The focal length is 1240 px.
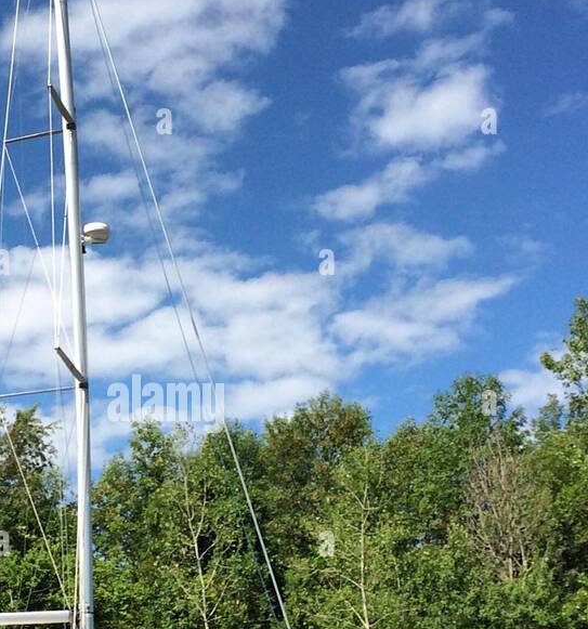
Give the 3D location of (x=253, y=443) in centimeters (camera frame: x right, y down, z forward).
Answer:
(-167, 538, 5139)

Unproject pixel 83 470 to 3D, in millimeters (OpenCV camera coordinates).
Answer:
(-3613, 2678, 20946)

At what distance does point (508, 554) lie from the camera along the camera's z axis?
139ft

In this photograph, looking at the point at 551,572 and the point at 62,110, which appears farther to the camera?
the point at 551,572

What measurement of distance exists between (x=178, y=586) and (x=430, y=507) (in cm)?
1110

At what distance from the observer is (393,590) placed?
37.1 metres

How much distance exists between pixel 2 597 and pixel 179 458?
8.91 meters

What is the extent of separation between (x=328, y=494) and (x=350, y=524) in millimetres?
9508

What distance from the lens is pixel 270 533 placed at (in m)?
47.3

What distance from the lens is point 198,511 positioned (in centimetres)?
4282

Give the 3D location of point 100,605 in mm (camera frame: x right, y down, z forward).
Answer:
(-6893, 10392, 42995)

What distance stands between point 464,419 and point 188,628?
729 inches

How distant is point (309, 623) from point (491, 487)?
29.7 ft

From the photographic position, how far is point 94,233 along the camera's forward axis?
22714 millimetres

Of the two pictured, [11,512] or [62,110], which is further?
[11,512]

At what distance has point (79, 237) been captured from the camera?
2264cm

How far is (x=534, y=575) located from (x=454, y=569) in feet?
10.8

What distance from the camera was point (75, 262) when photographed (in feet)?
73.6

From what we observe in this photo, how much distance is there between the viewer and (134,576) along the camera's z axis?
150 feet

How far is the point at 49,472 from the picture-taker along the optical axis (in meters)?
52.0
